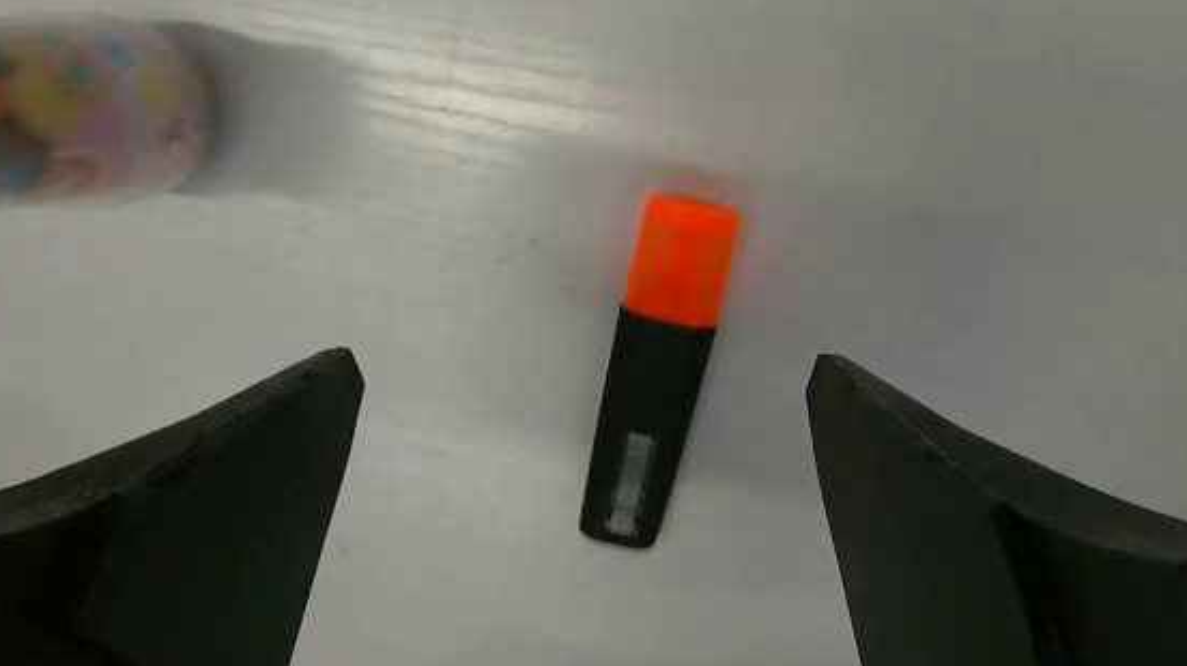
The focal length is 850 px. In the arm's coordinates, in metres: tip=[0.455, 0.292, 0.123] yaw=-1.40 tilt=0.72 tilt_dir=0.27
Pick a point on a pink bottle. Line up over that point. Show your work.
Pink bottle: pixel (26, 110)
Spot straight below the gripper: (621, 283)
Gap right in the picture ≈ -0.113 m
Gap up in the picture ≈ 0.047 m
Picture right, in the arm's axes = (cos(yaw), sin(yaw)) = (cos(-1.40), sin(-1.40)) = (0.170, -0.985)
Picture up, in the arm's axes = (-sin(yaw), cos(yaw)) = (0.985, 0.170)
Move = gap right × picture right + gap up × picture up = -0.113 × (0.170, -0.985) + 0.047 × (0.985, 0.170) = (0.027, 0.119) m
Target = tip + move = (0.455, 0.292) + (0.027, 0.119) = (0.482, 0.411) m
Length of the move = √(0.027² + 0.119²) = 0.122 m
Lined up to begin with (within 0.02 m)? 0.122 ≥ 0.02, so no
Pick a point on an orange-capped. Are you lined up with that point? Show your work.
Orange-capped: pixel (676, 284)
Spot straight below the gripper: (621, 283)
Gap right in the picture ≈ 0.015 m
Gap up in the picture ≈ 0.001 m
Picture right, in the arm's axes = (cos(yaw), sin(yaw)) = (cos(-1.40), sin(-1.40)) = (0.170, -0.985)
Picture up, in the arm's axes = (-sin(yaw), cos(yaw)) = (0.985, 0.170)
Move = gap right × picture right + gap up × picture up = 0.015 × (0.170, -0.985) + 0.001 × (0.985, 0.170) = (0.004, -0.015) m
Target = tip + move = (0.455, 0.292) + (0.004, -0.015) = (0.459, 0.277) m
Length of the move = √(0.004² + (-0.015)²) = 0.016 m
Lined up (within 0.02 m)? 0.016 < 0.02, so yes
